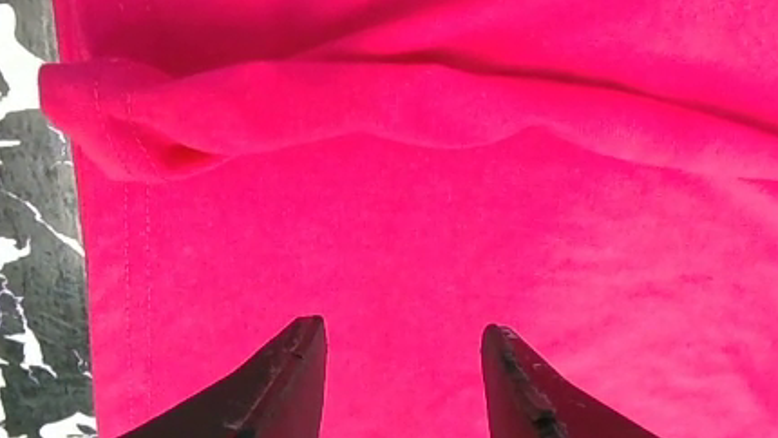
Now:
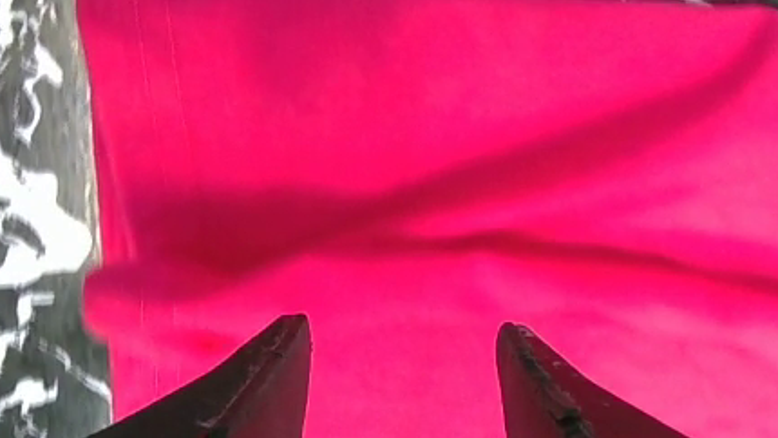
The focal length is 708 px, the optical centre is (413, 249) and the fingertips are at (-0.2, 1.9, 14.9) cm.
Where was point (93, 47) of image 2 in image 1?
out of view
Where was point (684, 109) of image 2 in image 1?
out of view
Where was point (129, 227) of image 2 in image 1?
[84, 35]
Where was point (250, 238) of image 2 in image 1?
[206, 59]
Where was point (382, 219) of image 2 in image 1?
[335, 35]
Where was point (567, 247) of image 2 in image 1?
[521, 68]
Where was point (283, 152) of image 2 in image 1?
out of view
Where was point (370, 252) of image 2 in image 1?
[324, 64]
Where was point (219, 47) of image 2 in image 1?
out of view
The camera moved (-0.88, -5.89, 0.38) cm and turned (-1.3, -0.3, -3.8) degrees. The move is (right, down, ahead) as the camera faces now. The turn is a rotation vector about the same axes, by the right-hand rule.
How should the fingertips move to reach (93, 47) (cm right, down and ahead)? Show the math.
In image 1: out of view, so can't triangulate
Estimated depth ≈ 16.5 cm
Right of the camera = (x - centre x) · depth / focal length = (93 - 413) · 16.5 / 708 = -7.5 cm
Down from the camera = (y - centre y) · depth / focal length = (47 - 249) · 16.5 / 708 = -4.7 cm
From the fingertips = (right, down, depth) - fingertips = (-7.5, -4.7, 16.5) - (-0.2, 1.9, 14.9) = (-7.3, -6.6, 1.6) cm
Between the fingers? no
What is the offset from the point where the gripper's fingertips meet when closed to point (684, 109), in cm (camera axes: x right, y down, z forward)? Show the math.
In image 1: out of view, so can't triangulate
Estimated depth ≈ 20.0 cm
Right of the camera = (x - centre x) · depth / focal length = (684 - 413) · 20.0 / 708 = 7.7 cm
Down from the camera = (y - centre y) · depth / focal length = (109 - 249) · 20.0 / 708 = -4.0 cm
From the fingertips = (right, down, depth) - fingertips = (7.7, -4.0, 20.0) - (-0.2, 1.9, 14.9) = (7.9, -5.9, 5.1) cm
Between the fingers? no
